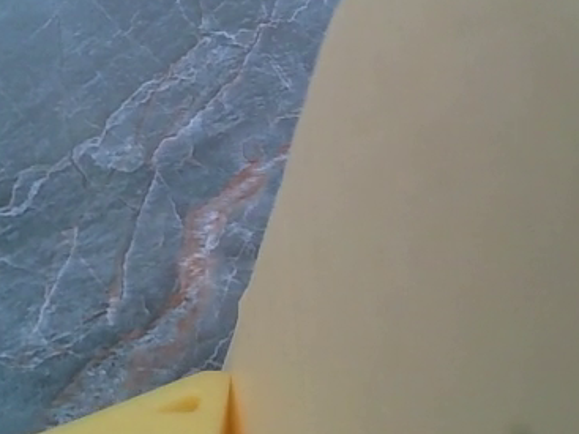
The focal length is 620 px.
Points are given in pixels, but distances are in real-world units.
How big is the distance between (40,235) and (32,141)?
1.9 centimetres

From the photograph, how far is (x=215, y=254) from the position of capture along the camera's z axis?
12.6 centimetres

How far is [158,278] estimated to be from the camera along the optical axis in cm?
12.2

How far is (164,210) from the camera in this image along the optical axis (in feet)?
0.41

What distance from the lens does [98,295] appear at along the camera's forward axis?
119 mm

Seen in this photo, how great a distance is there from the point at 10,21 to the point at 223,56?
1.77 inches

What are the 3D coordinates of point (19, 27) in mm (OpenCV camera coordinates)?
(-56, -39, 125)

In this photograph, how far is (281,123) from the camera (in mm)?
135

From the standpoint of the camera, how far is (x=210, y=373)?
0.296ft

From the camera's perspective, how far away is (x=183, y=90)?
0.13 metres

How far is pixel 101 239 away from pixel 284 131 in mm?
45

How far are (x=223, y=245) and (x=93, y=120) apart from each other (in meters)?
0.04

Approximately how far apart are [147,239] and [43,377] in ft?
0.10

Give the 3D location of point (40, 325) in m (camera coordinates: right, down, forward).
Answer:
(-0.046, 0.020, 0.115)

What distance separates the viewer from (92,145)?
124 mm

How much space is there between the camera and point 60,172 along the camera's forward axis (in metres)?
0.12

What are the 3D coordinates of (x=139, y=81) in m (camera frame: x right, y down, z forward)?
(-0.032, -0.029, 0.129)

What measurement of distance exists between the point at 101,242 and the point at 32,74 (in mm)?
37
